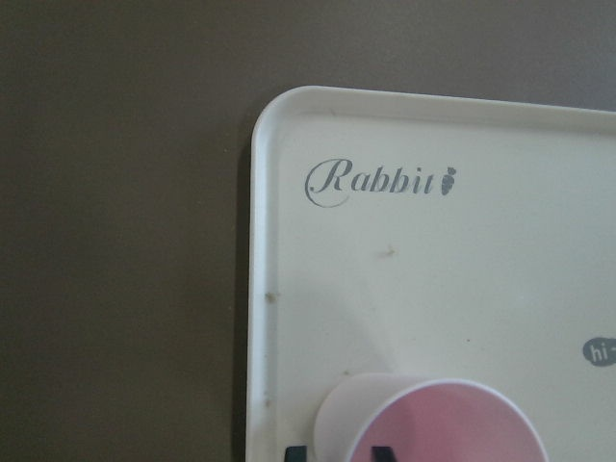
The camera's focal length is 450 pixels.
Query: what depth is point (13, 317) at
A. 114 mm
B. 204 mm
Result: B
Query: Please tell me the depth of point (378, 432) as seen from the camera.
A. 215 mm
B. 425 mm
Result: A
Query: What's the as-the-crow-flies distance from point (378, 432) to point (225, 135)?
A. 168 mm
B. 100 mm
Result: A
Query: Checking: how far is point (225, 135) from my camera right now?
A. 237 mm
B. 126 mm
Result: A
